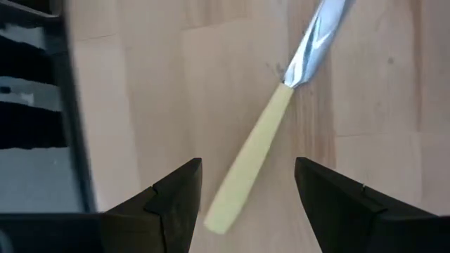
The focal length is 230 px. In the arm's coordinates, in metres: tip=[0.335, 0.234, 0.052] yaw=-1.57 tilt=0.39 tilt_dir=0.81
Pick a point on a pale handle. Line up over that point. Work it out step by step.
Pale handle: at (247, 166)
Spot straight below the gripper: (259, 152)
Offset right in the image: about -0.008 m
Offset up in the image: about -0.010 m
Image right, in the arm's axes = (cos(yaw), sin(yaw)) = (cos(-1.57), sin(-1.57)) = (0.001, -1.000)
Image up, in the arm's axes = (-sin(yaw), cos(yaw)) = (1.000, 0.001)
Move = offset right * image right + offset up * image up = -0.008 * (0.001, -1.000) + (-0.010) * (1.000, 0.001) = (-0.010, 0.008) m
Target = tip + move = (0.335, 0.234) + (-0.010, 0.008) = (0.325, 0.242) m
Length of the move = sqrt((-0.010)^2 + 0.008^2) = 0.013 m
Lined up already (within 0.02 m)? 0.013 < 0.02, so yes
